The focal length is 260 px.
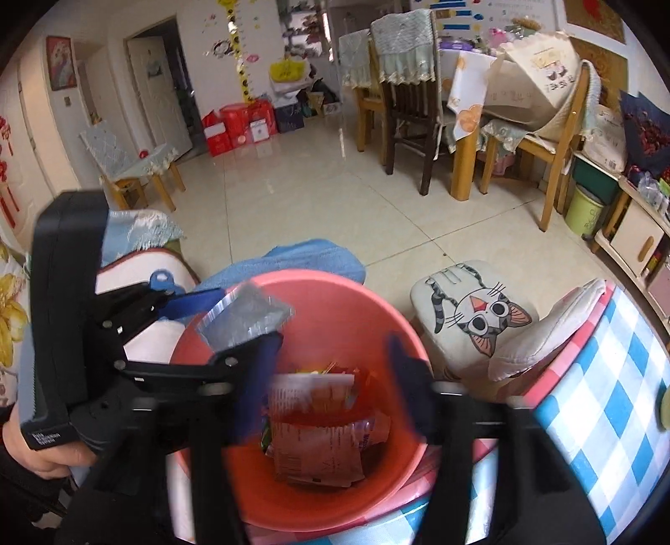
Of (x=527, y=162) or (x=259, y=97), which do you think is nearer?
(x=527, y=162)

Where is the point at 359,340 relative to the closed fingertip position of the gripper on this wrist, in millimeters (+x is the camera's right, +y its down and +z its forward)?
(27, 30, 122)

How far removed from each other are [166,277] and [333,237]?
73.0 cm

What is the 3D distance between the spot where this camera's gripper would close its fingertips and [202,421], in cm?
8.2

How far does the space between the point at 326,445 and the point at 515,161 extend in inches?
73.22

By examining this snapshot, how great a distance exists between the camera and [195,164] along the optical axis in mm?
2309

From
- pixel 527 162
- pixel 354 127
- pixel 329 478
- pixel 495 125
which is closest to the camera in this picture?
pixel 329 478

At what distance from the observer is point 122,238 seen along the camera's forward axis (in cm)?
53.6

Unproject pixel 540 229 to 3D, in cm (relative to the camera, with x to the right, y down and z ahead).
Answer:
(106.3, -22.4, 96.6)

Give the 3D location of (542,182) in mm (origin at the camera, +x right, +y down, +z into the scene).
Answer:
(1391, -603, 1184)

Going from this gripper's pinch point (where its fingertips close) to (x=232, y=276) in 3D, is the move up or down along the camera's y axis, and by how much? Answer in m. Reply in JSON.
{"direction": "up", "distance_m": 0.033}

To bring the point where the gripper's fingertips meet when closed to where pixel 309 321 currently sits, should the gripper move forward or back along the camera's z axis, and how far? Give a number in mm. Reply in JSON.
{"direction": "forward", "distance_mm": 138}

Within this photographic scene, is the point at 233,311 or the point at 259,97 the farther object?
the point at 259,97

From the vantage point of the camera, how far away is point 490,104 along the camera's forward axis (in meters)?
0.86

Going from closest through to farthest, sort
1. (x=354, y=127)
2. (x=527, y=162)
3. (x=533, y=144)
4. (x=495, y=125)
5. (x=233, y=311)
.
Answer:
1. (x=233, y=311)
2. (x=533, y=144)
3. (x=495, y=125)
4. (x=527, y=162)
5. (x=354, y=127)

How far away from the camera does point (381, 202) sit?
1.24 metres

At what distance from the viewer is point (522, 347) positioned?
0.22 m

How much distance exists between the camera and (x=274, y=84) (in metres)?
2.23

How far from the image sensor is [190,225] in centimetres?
135.3

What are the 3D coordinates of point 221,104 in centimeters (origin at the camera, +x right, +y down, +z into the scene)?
(-122.0, -188.3, 221.0)

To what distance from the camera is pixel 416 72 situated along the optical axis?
2.471 feet

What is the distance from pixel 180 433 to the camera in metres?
0.06

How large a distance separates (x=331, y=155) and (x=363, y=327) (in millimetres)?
1801

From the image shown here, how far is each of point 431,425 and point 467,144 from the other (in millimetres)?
1269

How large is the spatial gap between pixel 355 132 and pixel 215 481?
2.51m

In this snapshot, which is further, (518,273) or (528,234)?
(528,234)

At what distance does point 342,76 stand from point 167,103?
2.56 metres
